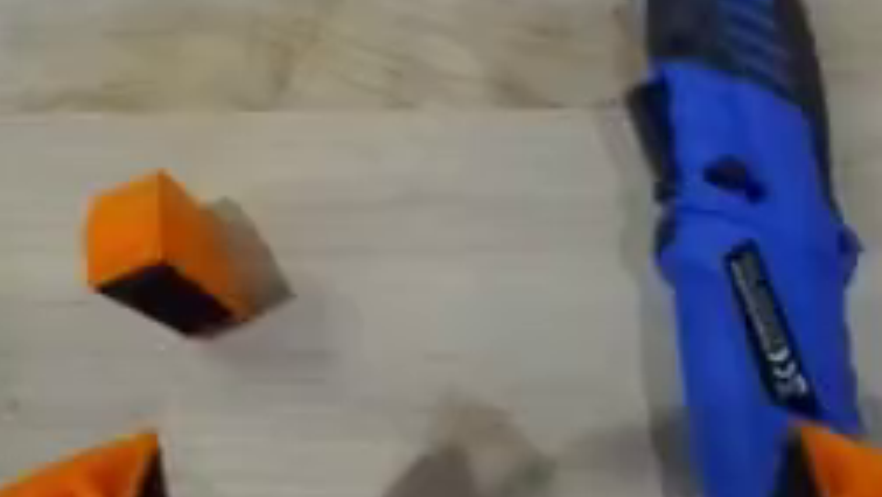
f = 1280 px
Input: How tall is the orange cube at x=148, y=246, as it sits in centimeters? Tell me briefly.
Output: The orange cube at x=148, y=246 rises 8.4 cm from the tabletop.
